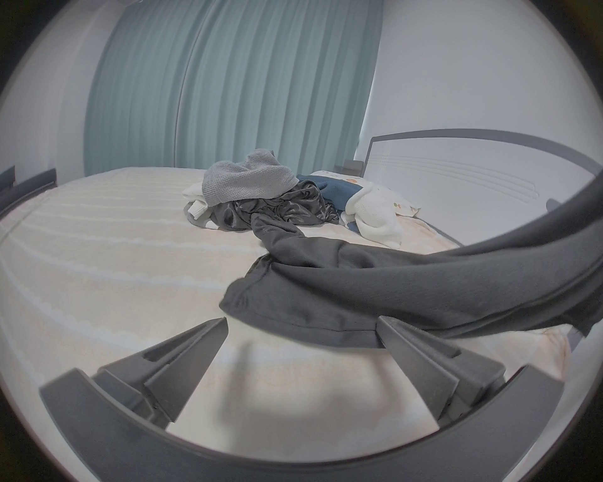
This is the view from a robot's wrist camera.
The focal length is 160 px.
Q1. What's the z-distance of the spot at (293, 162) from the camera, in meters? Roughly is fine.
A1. The estimated depth of the spot at (293, 162) from the camera is 1.40 m.

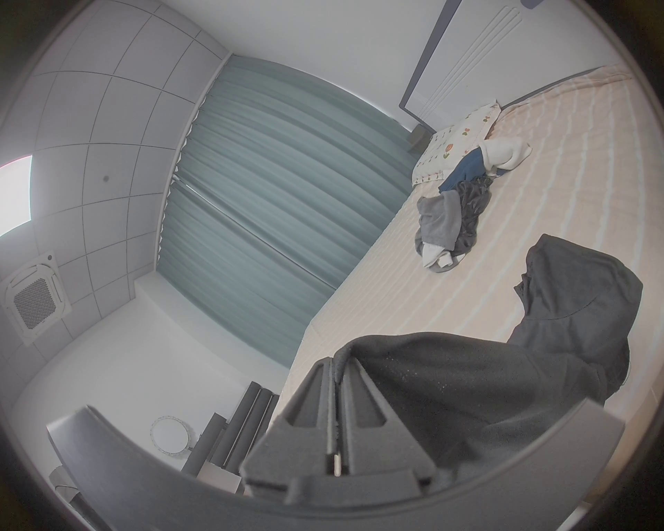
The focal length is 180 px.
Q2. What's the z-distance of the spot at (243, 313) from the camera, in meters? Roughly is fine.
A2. The estimated depth of the spot at (243, 313) from the camera is 2.28 m.

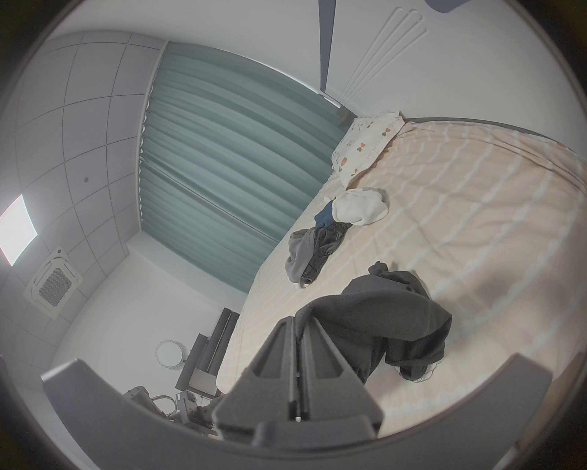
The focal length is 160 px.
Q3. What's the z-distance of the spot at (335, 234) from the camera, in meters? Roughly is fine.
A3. The estimated depth of the spot at (335, 234) from the camera is 0.58 m.

